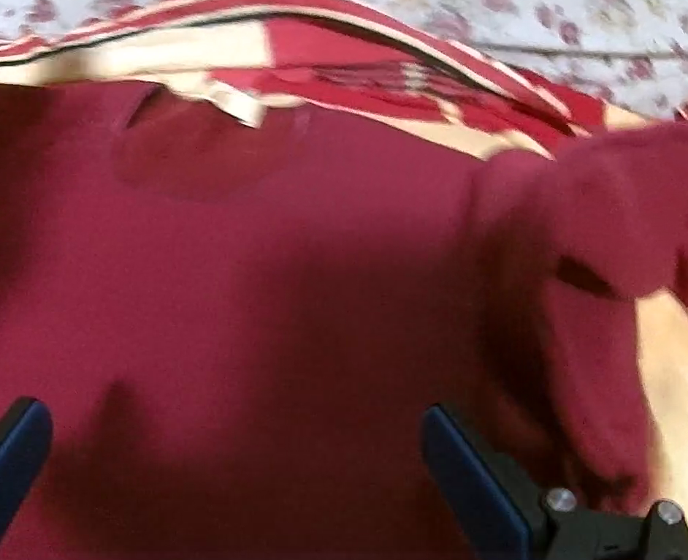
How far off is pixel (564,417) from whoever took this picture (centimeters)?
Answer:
10.2 cm
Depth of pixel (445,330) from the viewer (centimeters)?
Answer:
16.8 cm
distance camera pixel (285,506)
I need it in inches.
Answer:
4.9 in
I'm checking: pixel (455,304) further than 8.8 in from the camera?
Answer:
no
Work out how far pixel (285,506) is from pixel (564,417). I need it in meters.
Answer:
0.084 m
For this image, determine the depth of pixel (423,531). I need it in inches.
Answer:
4.9 in
